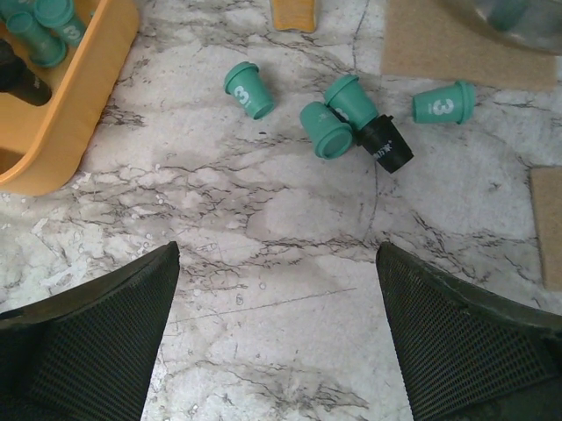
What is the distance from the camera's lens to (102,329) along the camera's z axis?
0.277 feet

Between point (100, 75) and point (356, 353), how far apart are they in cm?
32.0

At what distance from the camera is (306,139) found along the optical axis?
0.310 metres

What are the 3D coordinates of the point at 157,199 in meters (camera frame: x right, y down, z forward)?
(-0.112, -0.012, 0.308)

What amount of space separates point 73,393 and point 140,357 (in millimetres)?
35

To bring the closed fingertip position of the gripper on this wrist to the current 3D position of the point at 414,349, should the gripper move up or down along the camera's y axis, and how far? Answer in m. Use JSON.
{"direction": "down", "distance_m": 0.025}

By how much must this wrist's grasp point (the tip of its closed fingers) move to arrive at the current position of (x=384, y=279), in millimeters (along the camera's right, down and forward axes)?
(46, 9, -11)

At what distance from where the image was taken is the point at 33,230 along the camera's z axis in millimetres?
310

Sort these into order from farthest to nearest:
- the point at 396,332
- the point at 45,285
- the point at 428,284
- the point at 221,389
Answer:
the point at 45,285 > the point at 221,389 > the point at 396,332 > the point at 428,284

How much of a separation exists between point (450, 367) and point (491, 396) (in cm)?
1.4

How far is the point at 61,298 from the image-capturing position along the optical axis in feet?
0.282

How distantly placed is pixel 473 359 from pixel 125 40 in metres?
0.374

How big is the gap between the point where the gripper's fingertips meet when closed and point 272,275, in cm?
14.1

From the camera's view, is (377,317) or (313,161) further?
(313,161)

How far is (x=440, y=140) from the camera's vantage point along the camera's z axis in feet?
0.984

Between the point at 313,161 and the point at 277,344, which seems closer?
the point at 277,344

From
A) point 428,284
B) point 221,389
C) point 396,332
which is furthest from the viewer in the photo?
point 221,389

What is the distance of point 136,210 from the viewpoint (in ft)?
1.007

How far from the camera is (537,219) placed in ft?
0.900

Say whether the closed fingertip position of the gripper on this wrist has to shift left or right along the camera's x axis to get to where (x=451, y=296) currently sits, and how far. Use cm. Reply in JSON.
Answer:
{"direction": "right", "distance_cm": 4.9}

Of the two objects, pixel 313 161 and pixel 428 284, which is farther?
pixel 313 161

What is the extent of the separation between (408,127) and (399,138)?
39 millimetres

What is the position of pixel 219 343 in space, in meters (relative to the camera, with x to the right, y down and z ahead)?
(-0.051, 0.105, 0.276)

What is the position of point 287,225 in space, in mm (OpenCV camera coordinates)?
(4, 11, 293)

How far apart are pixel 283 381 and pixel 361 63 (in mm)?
287

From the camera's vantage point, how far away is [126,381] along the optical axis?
98 mm

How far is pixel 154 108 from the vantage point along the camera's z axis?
0.329 meters
